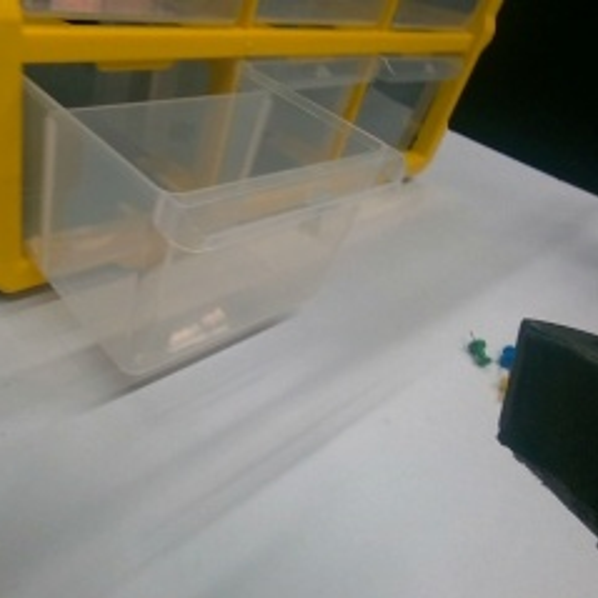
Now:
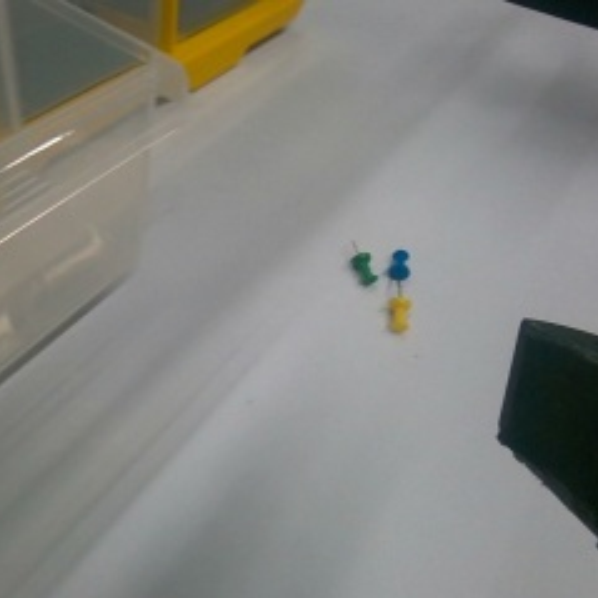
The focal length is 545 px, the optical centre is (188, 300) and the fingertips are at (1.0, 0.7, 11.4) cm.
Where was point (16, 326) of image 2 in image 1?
[226, 318]
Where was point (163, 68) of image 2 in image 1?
[388, 157]
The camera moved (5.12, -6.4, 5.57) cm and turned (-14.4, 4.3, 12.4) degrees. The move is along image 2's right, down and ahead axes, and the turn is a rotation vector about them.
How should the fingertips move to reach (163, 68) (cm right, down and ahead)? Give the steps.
In image 1: (388, 157)
Lens distortion: small
Corrected for the turn = (388, 157) rotated by (14.4, -4.3, -12.4) degrees = (309, -38)
Disparity in x = 309 - 163 = 146 px
Pixels from centre = 309 - 188 = 121 px
Depth = (focal length * move right - pixels from centre * move ahead) / disparity = (545 * 5.12 - 121 * 5.57) / 146 = (2790.4 - 673.97) / 146 = 2116.43 / 146 = 14.5 cm
Right of the camera = (x - centre x) * depth / focal length = (163 - 188) * 14.5 / 545 = -0.7 cm
Down from the camera = (y - centre y) * depth / focal length = (68 - 300) * 14.5 / 545 = -6.2 cm
Offset = (right, down, depth) - fingertips = (-0.7, -6.2, 14.5) - (1.0, 0.7, 11.4) = (-1.7, -6.9, 3.1) cm
Between the fingers? no
